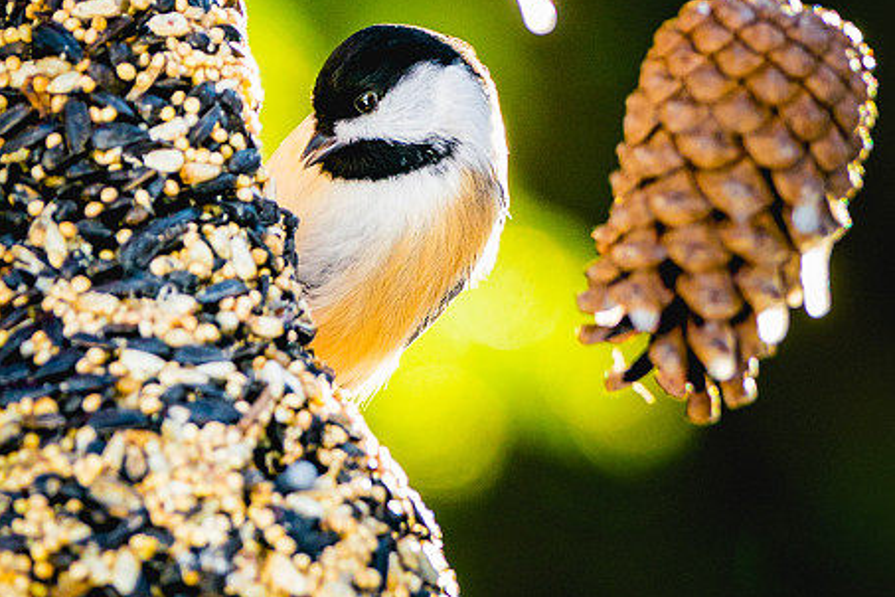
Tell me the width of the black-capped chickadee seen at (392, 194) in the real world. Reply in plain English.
The real-world width of the black-capped chickadee seen at (392, 194) is close to 47 millimeters.
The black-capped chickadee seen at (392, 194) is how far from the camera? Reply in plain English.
Measured from the camera, the black-capped chickadee seen at (392, 194) is 502 millimeters away.
